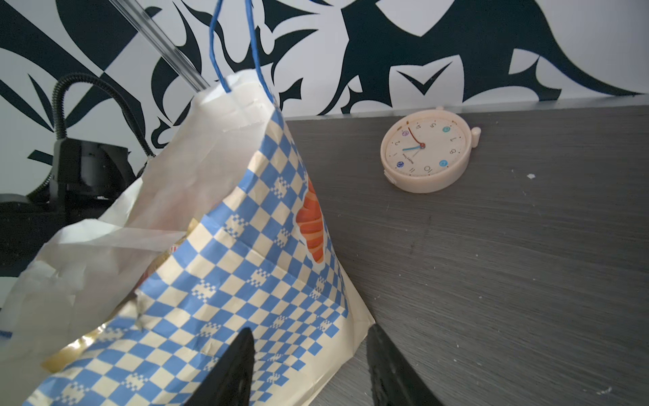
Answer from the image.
**Give me the range from the camera to the point at (x=486, y=315). In mm, please. Number only.**
252

**How far does the camera sit from the point at (x=454, y=244) (mm)? Number only.**
297

**distance camera the point at (x=70, y=153)
In mm, please. Number only.**
281

**Along the viewing direction, how far away is the point at (x=48, y=254) (mm)? Number only.**
194

**Need depth of the point at (x=340, y=359) from the camera. In mm, please. Number only.**
226

**The point at (x=533, y=38) nearer to the lens than the point at (x=97, y=388)? Yes or no?**
No

